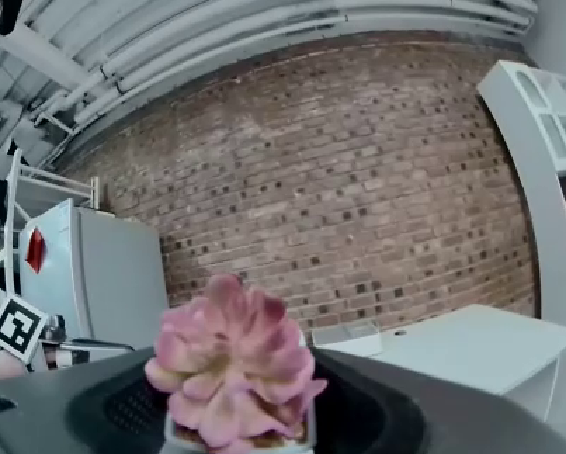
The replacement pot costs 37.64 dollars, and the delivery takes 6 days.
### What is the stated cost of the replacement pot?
37.64 dollars.

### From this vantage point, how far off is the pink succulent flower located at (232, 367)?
6.2 cm.

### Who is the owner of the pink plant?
The photo cannot show that.

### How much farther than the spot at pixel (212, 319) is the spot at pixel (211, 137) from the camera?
111.1 cm.

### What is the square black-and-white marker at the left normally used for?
It is normally used to help a camera determine position and orientation.

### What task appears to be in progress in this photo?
A small potted plant appears to be being handled with a gripper.

